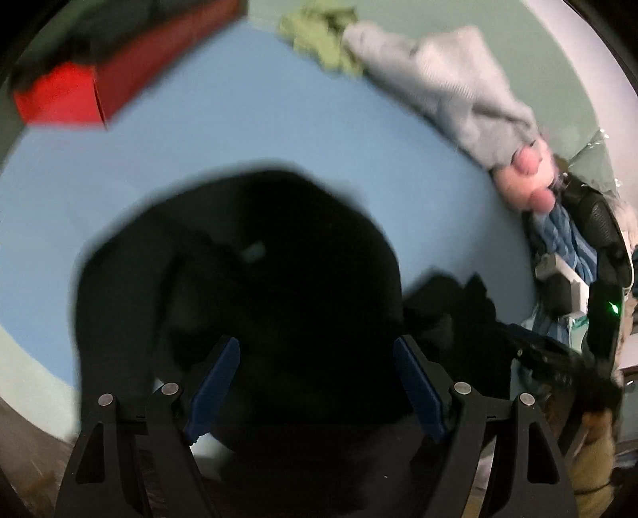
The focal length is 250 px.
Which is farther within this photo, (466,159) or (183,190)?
(466,159)

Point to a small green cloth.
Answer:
(322, 36)

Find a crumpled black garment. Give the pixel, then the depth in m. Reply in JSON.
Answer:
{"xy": [255, 278], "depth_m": 0.167}

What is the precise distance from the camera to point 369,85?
298 millimetres

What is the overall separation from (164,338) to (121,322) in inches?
1.48

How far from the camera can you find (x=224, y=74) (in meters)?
0.216

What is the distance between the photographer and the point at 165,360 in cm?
13.7

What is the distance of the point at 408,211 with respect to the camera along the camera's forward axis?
23.7cm

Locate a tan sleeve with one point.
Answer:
(594, 458)

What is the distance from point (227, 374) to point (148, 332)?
83 mm

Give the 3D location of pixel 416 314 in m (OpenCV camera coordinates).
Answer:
(0.088, 0.041, 0.202)

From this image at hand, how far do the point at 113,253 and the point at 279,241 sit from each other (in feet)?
0.439

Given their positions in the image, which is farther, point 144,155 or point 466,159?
point 466,159

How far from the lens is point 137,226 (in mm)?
149

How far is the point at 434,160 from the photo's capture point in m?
0.288

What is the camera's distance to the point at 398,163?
256 millimetres

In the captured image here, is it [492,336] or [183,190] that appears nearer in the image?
[183,190]

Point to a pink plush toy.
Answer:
[526, 179]

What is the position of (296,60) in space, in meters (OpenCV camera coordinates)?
(-0.029, -0.308, 0.266)

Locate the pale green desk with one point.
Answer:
(530, 59)

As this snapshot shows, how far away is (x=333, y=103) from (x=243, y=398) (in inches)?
12.57

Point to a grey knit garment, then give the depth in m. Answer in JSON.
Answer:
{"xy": [451, 83], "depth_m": 0.222}

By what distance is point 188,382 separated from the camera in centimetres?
7.5
